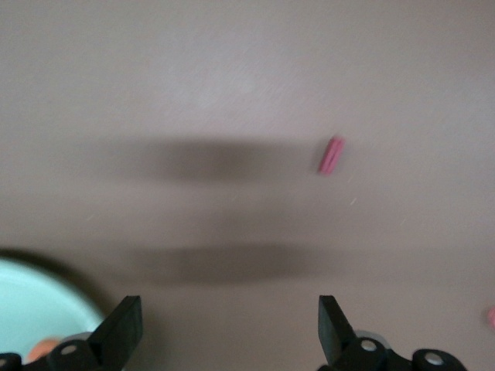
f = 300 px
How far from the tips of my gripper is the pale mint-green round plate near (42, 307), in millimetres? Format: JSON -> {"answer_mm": 165}
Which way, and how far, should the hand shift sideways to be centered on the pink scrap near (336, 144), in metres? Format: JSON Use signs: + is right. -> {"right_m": 0.074}
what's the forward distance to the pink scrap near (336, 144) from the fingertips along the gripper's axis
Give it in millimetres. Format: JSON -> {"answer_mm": 66}
